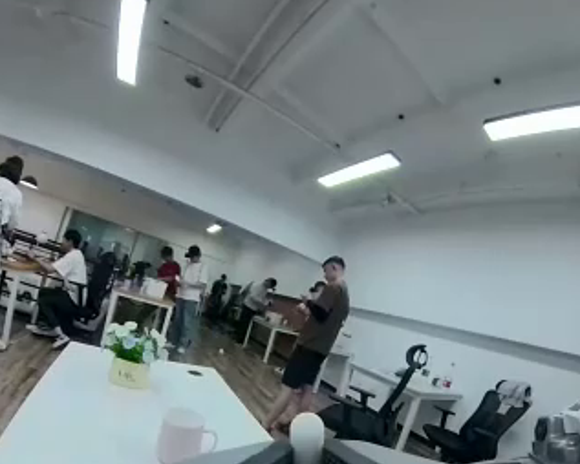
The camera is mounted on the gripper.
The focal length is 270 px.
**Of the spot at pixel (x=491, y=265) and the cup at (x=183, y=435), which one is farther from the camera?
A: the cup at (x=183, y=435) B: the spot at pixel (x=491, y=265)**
B

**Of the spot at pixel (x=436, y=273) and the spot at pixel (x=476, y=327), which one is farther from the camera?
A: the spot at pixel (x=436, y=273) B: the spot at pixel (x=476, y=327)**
A

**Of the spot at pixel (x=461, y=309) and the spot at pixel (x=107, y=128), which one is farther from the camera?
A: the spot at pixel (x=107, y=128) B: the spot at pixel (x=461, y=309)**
A

